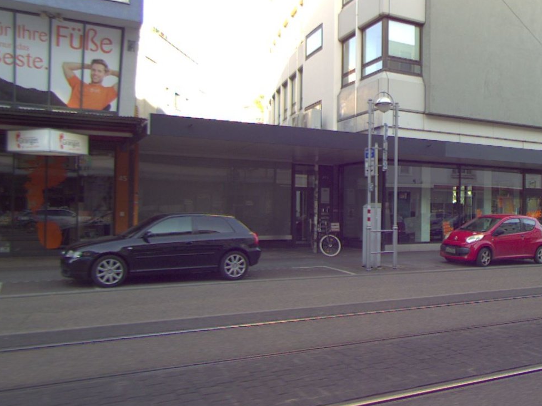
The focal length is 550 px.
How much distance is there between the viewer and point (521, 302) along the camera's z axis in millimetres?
7621

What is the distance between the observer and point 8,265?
46.3 feet

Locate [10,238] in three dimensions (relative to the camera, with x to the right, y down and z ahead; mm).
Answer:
(-7141, 950, 16710)

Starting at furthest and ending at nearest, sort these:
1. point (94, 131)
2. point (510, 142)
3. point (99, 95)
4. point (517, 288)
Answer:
point (510, 142) → point (99, 95) → point (94, 131) → point (517, 288)

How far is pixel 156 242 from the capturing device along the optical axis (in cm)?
1177

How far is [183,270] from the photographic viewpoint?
1307 cm

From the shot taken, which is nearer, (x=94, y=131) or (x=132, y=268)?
(x=132, y=268)

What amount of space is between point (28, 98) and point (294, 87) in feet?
44.8

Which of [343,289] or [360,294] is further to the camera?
[343,289]

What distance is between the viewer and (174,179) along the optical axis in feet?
61.5

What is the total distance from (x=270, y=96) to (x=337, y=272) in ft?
74.4

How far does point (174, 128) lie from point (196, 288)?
16.7ft

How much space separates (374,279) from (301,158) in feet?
35.9

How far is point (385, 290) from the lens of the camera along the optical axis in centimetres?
970

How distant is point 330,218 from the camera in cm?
1778

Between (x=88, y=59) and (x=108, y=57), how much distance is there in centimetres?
54

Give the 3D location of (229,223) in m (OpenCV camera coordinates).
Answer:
(-0.88, 0.44, 12.55)

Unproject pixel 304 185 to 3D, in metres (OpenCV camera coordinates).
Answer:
(1.36, -0.67, 21.71)

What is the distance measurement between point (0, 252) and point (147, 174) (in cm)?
451

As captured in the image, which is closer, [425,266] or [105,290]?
[105,290]

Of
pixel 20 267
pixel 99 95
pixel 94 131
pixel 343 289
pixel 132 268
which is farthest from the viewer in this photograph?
pixel 99 95

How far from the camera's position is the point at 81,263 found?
11.4 metres

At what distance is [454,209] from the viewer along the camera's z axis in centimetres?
2008
